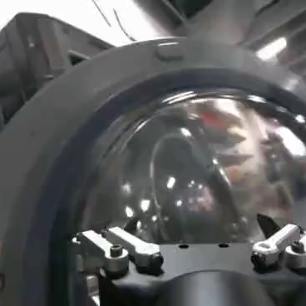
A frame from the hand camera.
The actual distance between the spot at pixel (40, 32) and the spot at pixel (5, 52) is close to 6.8 centimetres.
The actual distance between the spot at pixel (219, 36) and the spot at pixel (23, 84) is close to 409.9 centimetres.
The estimated depth of the spot at pixel (23, 84) from the camera is 47.8 centimetres.
In this image, the depth of the spot at pixel (32, 57) is roughly 48.9 centimetres.
The spot at pixel (5, 52) sits 47.7 centimetres from the camera.
From the viewpoint of this photo, the spot at pixel (219, 36) is 403.6 centimetres away.
